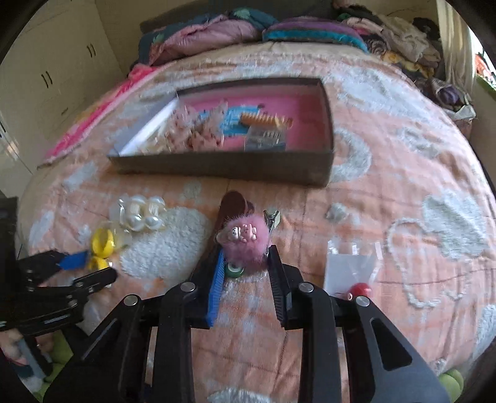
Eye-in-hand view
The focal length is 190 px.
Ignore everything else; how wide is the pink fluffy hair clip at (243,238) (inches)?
About 1.3 inches.

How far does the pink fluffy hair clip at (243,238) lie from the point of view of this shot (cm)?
About 11.9 centimetres.

